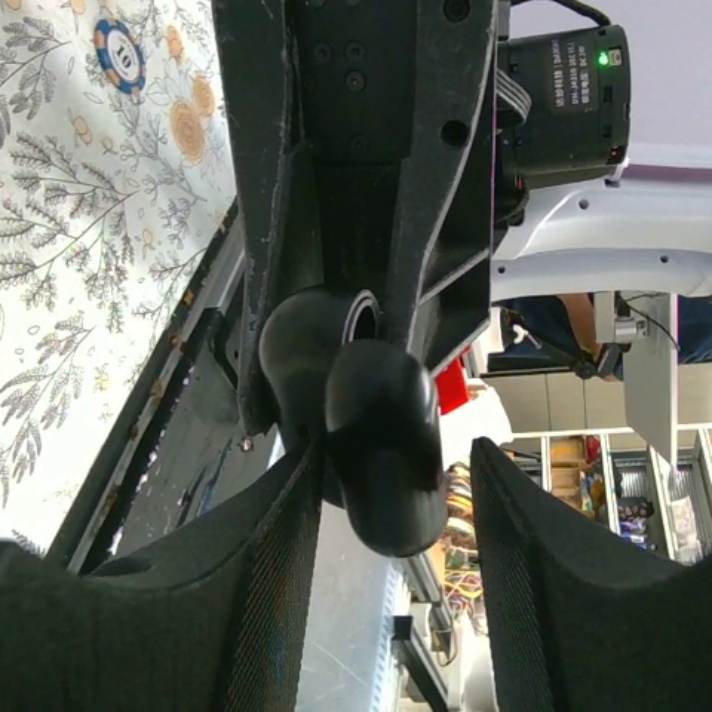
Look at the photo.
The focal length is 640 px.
The side offset from the fingertips to the poker chip at (117,57) works out to 16.3 centimeters to the left.
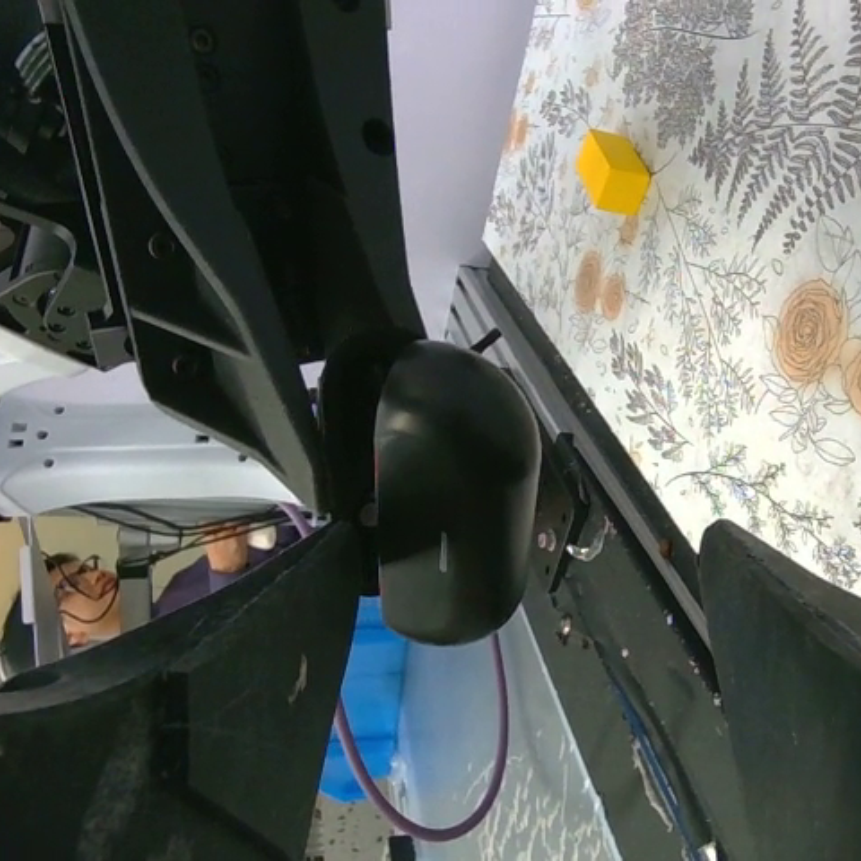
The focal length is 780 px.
The side offset from the fingertips to the yellow block works out to 4.3 centimeters to the right.
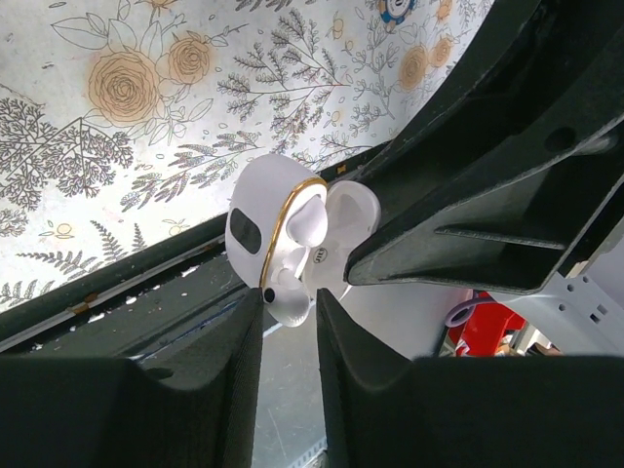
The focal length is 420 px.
The side offset from the fingertips to the white earbud at (288,306) works out to 0.1 centimeters to the left.
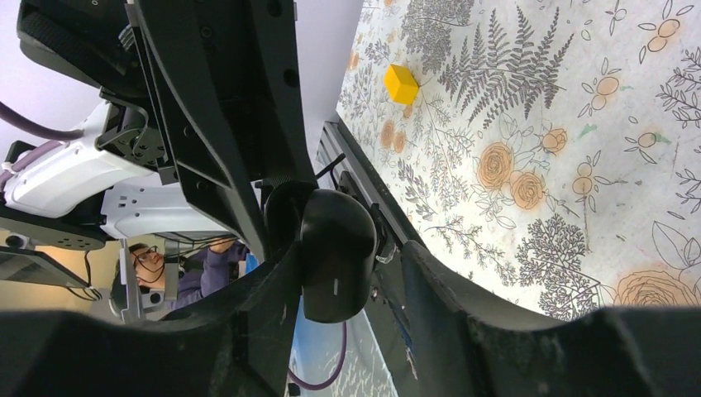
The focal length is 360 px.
The side offset from the fingertips to the yellow block works out to 5.5 centimeters to the right.
